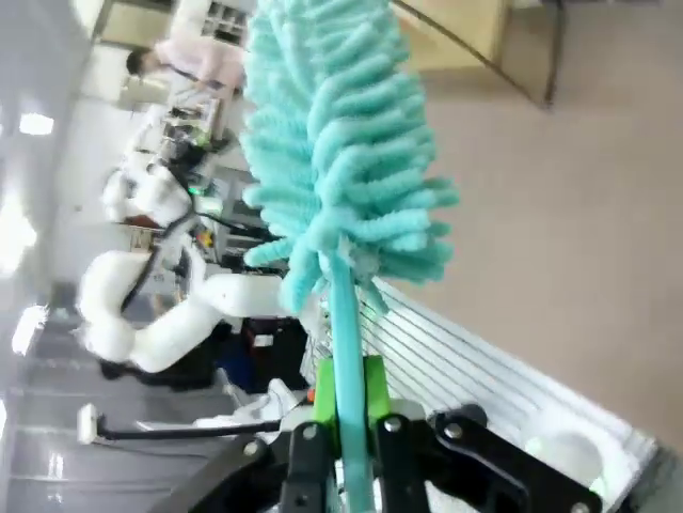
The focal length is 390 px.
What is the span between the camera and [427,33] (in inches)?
21.42

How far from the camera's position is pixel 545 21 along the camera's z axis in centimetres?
50.2

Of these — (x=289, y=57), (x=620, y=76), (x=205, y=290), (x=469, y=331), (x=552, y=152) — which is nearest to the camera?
(x=289, y=57)

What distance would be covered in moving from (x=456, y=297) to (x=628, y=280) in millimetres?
353

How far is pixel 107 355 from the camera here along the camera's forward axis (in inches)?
32.93

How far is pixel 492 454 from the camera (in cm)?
8.5

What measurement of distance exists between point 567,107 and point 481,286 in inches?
13.58

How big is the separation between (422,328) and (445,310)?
4.25 inches

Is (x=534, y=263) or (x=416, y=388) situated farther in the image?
(x=416, y=388)

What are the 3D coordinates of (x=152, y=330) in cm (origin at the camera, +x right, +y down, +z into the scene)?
(-45.5, 15.4, 88.9)

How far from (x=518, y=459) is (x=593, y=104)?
57.4cm

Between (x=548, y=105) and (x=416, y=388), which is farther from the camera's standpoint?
(x=416, y=388)

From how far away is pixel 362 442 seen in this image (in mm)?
111

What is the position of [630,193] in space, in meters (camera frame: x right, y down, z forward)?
(0.392, -0.099, 0.406)

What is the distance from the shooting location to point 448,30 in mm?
493

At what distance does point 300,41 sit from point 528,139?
1.850 ft

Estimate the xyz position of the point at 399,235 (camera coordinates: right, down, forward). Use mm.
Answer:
(22, -11, 132)

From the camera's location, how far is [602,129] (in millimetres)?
438

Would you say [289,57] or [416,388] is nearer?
[289,57]

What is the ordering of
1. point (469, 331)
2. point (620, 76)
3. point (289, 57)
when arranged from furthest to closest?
point (469, 331) → point (620, 76) → point (289, 57)

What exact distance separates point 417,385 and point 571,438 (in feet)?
1.37

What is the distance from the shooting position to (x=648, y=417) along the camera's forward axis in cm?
35.1

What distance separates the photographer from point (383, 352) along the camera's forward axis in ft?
3.21
